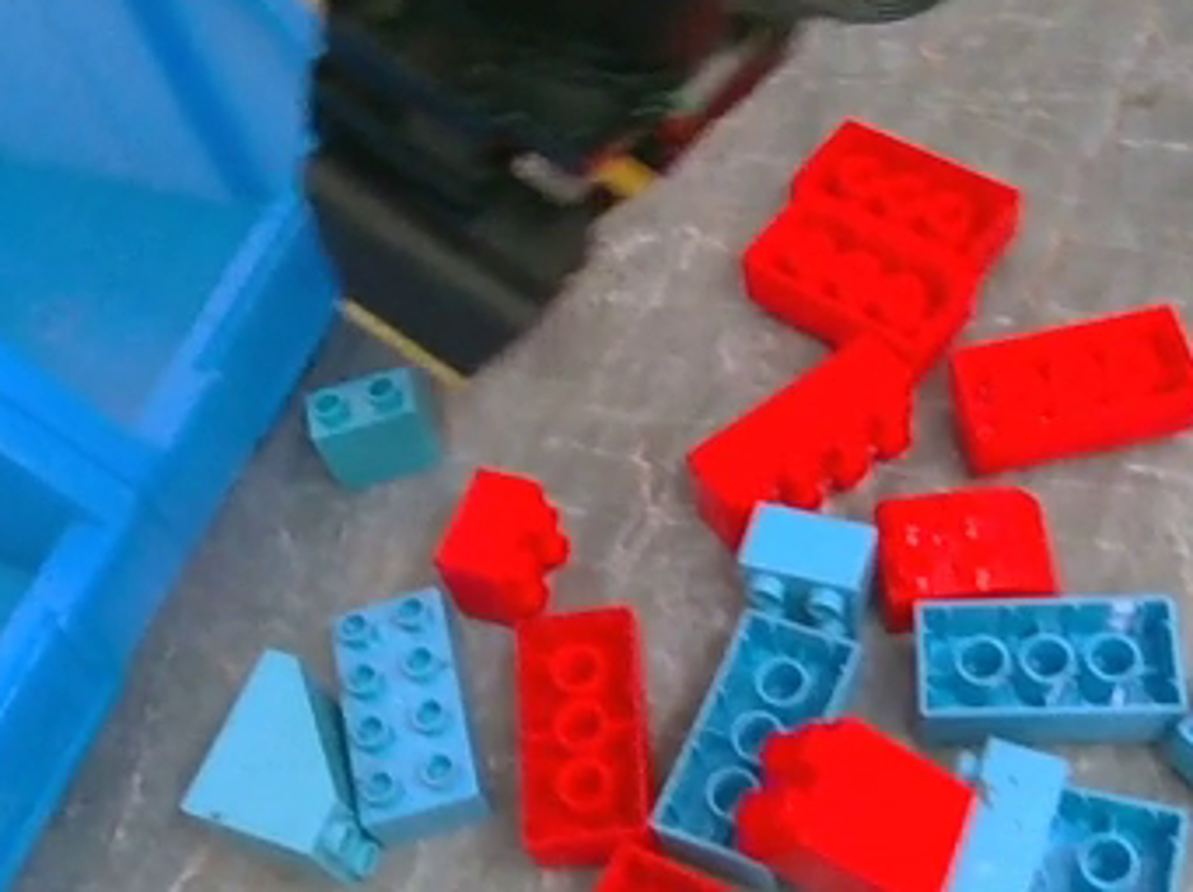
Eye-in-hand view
the studded blue brick near column 404, row 701 est. width:
0.03 m.
distance camera to the studded blue brick near column 404, row 701:
0.36 m.
lens-to-blue bin near column 5, row 190 distance:
0.50 m.
